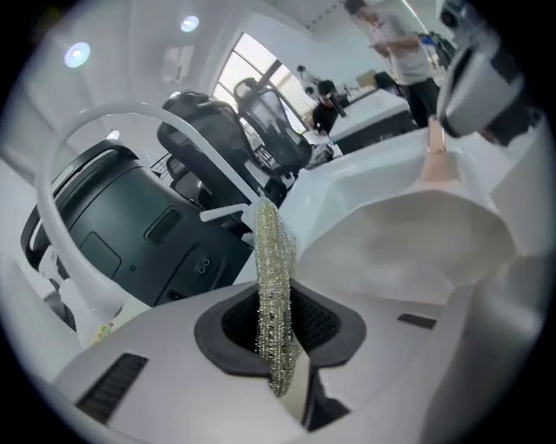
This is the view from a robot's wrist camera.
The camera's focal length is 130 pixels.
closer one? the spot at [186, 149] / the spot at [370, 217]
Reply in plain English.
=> That's the spot at [370, 217].
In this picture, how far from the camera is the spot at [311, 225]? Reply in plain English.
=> Approximately 26.7 centimeters.
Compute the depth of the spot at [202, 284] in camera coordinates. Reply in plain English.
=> Roughly 33.3 centimeters.
